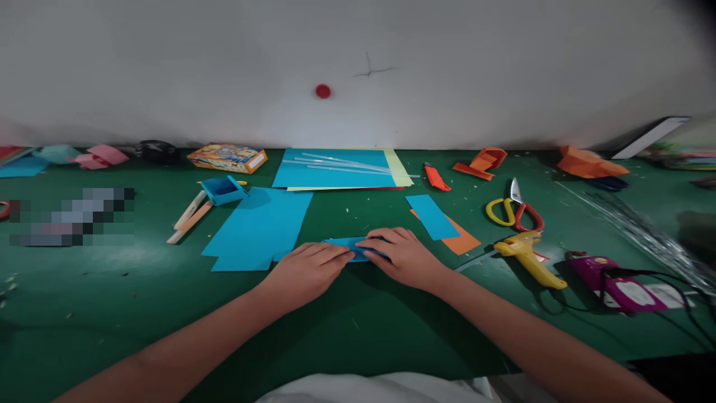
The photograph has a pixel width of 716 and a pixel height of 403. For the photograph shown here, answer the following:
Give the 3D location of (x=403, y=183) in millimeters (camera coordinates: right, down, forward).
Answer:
(129, -68, 449)

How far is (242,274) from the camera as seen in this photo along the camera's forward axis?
0.956ft

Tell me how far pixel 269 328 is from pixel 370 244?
0.647 ft

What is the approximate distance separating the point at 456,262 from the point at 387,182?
26.2 cm

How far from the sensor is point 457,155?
58.1cm

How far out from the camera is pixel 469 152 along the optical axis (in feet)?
1.97

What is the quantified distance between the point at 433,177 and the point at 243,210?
1.509 feet

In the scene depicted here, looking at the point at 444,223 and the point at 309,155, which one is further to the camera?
the point at 309,155

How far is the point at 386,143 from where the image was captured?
0.55 metres

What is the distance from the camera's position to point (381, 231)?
30.9cm

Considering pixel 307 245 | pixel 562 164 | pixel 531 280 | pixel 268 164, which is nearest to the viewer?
pixel 307 245

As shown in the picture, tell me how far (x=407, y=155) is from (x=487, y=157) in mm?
208

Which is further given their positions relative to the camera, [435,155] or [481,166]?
[435,155]

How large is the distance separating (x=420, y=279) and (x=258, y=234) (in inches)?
11.45

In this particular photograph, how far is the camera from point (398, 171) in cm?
48.3

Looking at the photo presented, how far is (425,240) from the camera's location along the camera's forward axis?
13.78 inches

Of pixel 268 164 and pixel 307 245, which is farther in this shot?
pixel 268 164

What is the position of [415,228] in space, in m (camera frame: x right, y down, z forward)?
(0.130, 0.067, 0.368)

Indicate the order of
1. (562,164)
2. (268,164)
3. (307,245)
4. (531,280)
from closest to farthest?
1. (307,245)
2. (531,280)
3. (268,164)
4. (562,164)

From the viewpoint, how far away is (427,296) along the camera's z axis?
0.28 meters

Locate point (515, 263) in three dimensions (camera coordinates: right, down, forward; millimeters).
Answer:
(294, 143, 322)

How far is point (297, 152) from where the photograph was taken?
517 mm

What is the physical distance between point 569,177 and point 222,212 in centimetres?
92.2
